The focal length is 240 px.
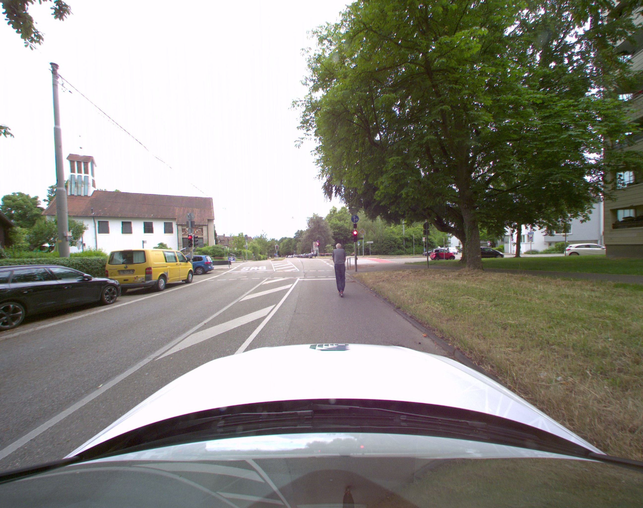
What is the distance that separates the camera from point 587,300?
4.91 meters

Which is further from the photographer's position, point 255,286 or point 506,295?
point 255,286

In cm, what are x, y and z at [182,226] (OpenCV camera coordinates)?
(-2812, -501, 4725)

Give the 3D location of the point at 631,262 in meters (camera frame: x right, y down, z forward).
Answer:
(15.79, 0.51, 12.44)

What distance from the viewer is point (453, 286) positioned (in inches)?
283

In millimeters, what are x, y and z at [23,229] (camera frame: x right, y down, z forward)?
(-20083, -1539, 15974)

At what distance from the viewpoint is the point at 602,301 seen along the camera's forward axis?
4675 mm

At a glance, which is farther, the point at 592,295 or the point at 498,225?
the point at 498,225

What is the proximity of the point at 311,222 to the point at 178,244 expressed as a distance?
28501mm

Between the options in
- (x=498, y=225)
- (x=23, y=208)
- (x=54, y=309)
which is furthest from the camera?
(x=23, y=208)

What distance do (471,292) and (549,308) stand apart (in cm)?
196

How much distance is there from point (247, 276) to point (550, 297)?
51.2 ft

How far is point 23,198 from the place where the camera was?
5916 cm

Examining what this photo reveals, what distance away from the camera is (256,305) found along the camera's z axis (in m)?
7.19

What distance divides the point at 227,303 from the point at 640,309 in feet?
30.7

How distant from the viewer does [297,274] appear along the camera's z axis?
57.0ft

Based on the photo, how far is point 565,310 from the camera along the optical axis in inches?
166

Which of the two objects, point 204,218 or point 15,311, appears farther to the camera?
point 204,218

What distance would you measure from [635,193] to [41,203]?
10179 cm

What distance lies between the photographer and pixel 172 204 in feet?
166

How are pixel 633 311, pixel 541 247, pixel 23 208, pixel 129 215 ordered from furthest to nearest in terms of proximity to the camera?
1. pixel 23 208
2. pixel 129 215
3. pixel 541 247
4. pixel 633 311

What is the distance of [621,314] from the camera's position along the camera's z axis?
13.1 feet

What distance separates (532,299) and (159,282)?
1337cm
